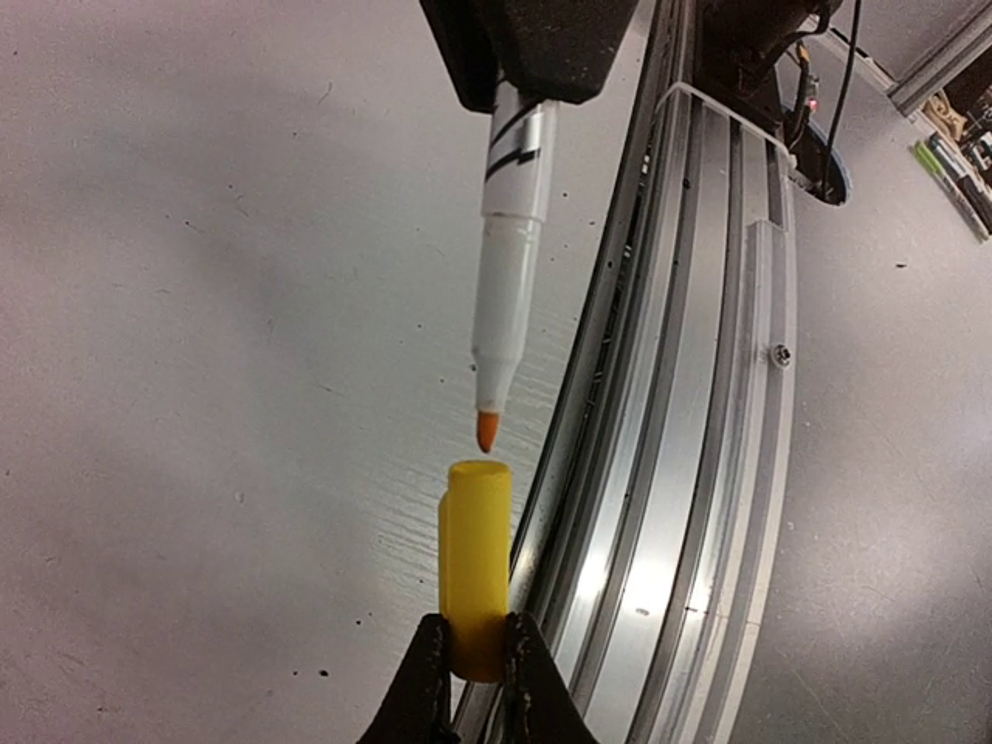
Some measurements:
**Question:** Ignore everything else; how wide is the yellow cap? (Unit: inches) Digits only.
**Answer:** 0.5

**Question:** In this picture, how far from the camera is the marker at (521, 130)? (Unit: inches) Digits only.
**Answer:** 2.8

